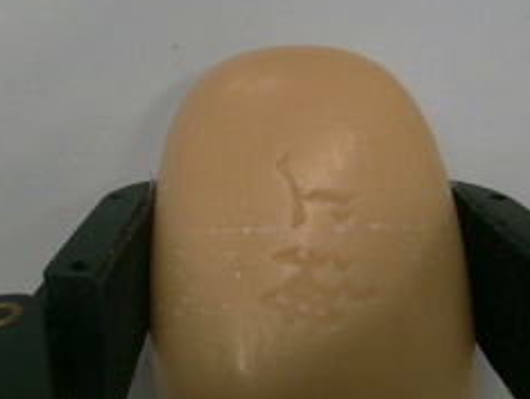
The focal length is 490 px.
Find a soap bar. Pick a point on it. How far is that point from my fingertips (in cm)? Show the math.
Where the fingertips would meet: at (291, 221), depth ≈ 11.4 cm
Soap bar: at (311, 286), depth ≈ 7.1 cm
Forward = object depth − fingertip depth = 7.1 − 11.4 = -4.3 cm
Right of the fingertips ≈ -0.1 cm
Down from the fingertips ≈ 0.7 cm
Distance = √(forward² + right² + down²) = √((-4.3)² + (-0.1)² + 0.7²) = 4.4 cm
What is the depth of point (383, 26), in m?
0.130
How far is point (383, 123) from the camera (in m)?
0.083
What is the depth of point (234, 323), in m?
0.070
